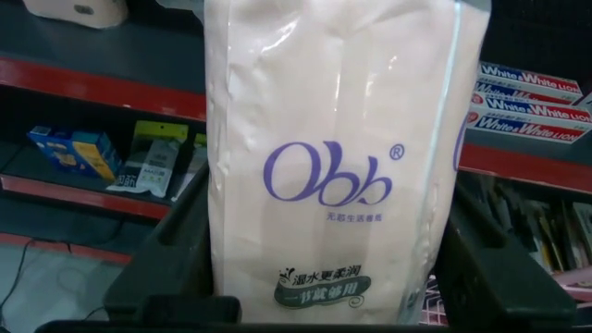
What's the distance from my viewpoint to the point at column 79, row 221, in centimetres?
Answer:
Its depth is about 110.3 cm.
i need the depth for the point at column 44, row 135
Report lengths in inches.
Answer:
That's 27.5 in.
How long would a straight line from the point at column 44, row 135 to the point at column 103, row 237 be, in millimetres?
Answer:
517 mm
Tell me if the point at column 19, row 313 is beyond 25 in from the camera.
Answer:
Yep
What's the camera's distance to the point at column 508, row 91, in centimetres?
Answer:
It's about 48.2 cm away.
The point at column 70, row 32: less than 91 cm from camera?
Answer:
Yep
